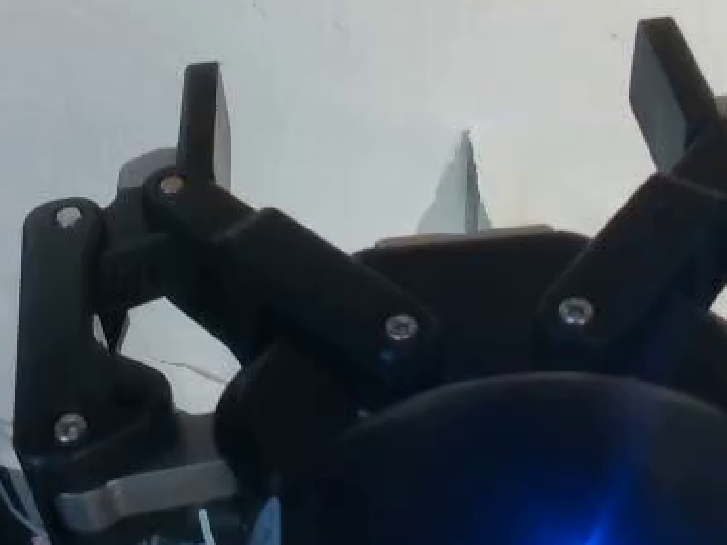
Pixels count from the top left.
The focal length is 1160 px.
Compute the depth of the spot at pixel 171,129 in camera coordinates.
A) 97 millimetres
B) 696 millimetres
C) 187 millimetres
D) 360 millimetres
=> B)
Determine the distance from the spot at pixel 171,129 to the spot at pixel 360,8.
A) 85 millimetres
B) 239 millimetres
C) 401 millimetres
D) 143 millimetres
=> D)
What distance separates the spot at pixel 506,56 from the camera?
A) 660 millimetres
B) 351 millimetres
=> A)
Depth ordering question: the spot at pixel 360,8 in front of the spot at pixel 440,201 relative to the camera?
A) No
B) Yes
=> B)
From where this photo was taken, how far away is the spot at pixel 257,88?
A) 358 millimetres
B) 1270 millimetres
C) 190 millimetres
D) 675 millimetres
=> D)
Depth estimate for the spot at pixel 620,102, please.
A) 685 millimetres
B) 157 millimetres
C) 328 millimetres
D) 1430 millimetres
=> A)
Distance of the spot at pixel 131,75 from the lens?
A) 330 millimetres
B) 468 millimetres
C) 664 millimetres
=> C)
